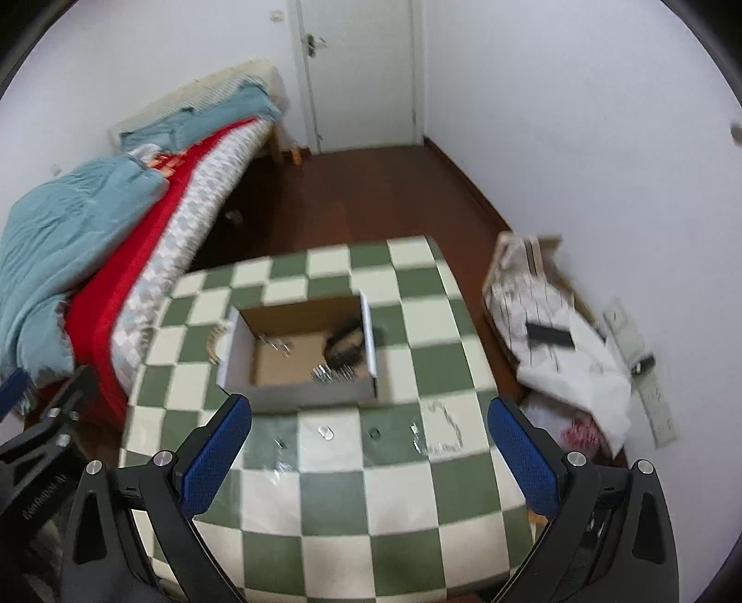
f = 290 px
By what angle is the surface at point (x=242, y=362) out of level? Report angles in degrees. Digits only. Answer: 89
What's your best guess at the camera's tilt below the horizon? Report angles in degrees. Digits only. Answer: 49
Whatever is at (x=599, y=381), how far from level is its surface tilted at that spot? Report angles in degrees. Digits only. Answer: 18
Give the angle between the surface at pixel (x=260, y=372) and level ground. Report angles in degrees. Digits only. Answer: 2
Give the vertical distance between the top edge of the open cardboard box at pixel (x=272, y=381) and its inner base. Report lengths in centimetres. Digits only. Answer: 7.0
